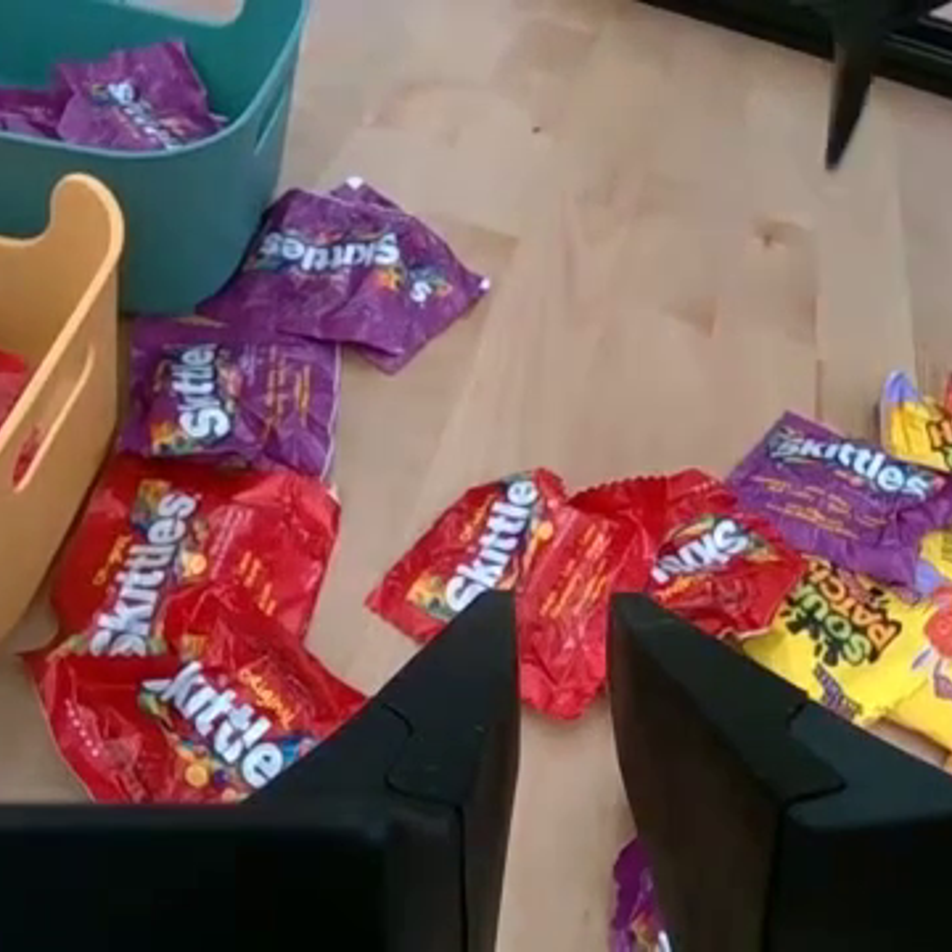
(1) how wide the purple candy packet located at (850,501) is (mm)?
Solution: 68 mm
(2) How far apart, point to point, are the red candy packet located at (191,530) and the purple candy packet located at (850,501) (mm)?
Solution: 220 mm
